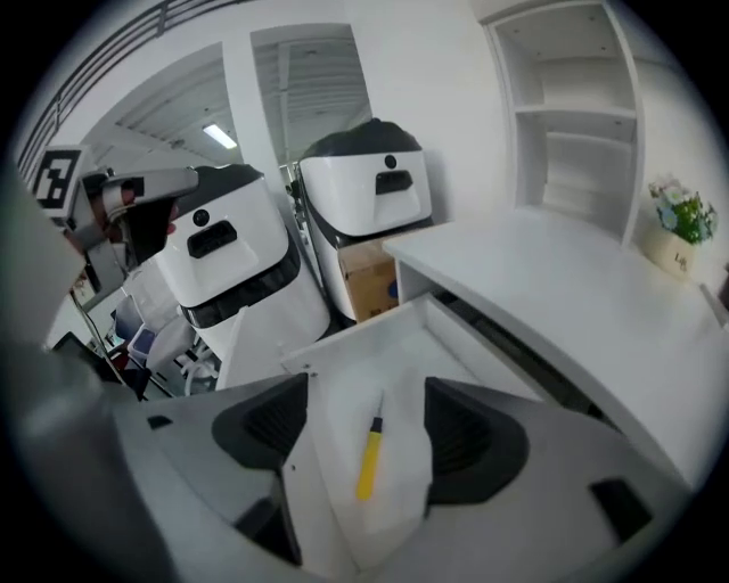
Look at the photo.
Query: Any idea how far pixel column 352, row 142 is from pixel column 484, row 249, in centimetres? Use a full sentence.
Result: In the real scene, pixel column 352, row 142 and pixel column 484, row 249 are separated by 56.8 cm, point to point.
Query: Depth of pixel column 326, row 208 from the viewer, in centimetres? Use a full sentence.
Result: The range from the camera to pixel column 326, row 208 is 60.9 cm.
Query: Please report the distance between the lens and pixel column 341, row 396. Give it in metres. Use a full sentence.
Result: Relative to the camera, pixel column 341, row 396 sits at a depth of 0.279 m.
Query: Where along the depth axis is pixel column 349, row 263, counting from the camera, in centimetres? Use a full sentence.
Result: Pixel column 349, row 263 is at a depth of 42.0 cm.
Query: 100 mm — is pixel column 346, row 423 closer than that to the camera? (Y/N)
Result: N.
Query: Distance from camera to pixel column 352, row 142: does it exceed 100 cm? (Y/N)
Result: N.
